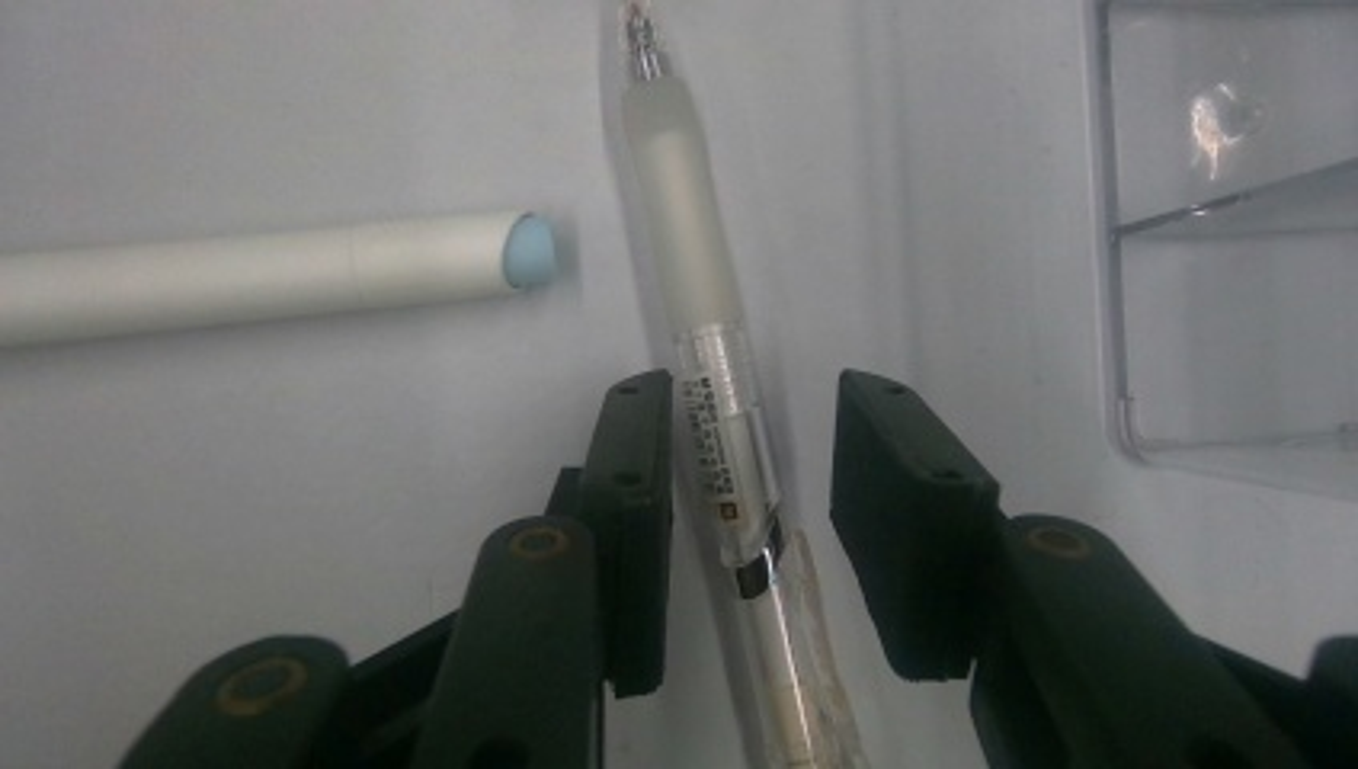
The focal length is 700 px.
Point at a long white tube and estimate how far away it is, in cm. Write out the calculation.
Pixel: (97, 293)
Edges: (271, 235), (279, 315)
Apparent span = sqrt((279 - 271)**2 + (315 - 235)**2) = 80 px
True span ~ 1.1 cm
Distance = focal length * true span / apparent span = 700 * 1.1 / 80 = 9.6 cm
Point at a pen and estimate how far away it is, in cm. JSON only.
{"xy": [805, 732], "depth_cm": 11.2}
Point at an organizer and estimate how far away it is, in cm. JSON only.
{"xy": [1228, 72], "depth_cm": 12.8}
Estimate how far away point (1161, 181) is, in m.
0.125
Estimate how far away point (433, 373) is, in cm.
11.1
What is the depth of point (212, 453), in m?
0.107
